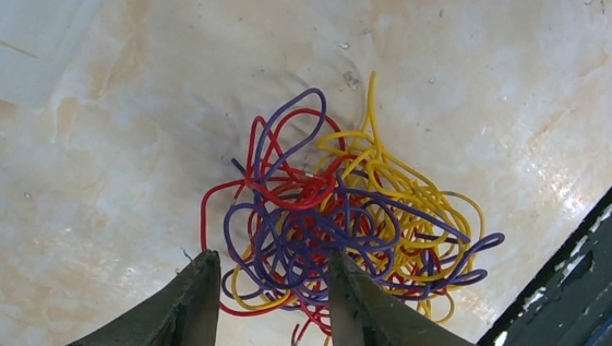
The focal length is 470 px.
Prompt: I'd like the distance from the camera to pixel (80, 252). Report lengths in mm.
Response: Around 189 millimetres.

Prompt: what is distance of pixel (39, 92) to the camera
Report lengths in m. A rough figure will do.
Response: That's 0.14 metres.

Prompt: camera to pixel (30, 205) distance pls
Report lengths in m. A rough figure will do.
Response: Approximately 0.18 metres.

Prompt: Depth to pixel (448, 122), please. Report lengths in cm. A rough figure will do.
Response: 23 centimetres.

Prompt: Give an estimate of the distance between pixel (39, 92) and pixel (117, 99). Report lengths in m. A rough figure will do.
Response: I get 0.04 metres.

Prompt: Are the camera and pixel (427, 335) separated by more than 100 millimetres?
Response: No

